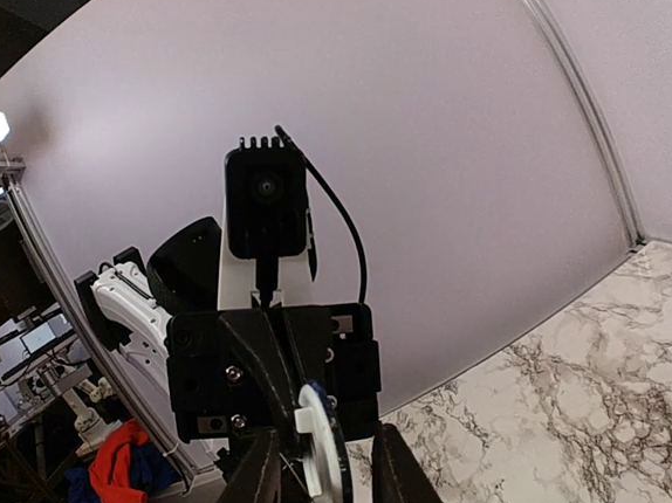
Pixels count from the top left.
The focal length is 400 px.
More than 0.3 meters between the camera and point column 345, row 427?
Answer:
No.
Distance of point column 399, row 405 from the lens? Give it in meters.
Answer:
Approximately 0.700 meters.
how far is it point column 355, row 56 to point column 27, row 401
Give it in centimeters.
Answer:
Approximately 377.0 centimeters.
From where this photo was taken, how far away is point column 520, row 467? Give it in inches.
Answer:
Approximately 15.0 inches.
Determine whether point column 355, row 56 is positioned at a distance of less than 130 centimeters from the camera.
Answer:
Yes.
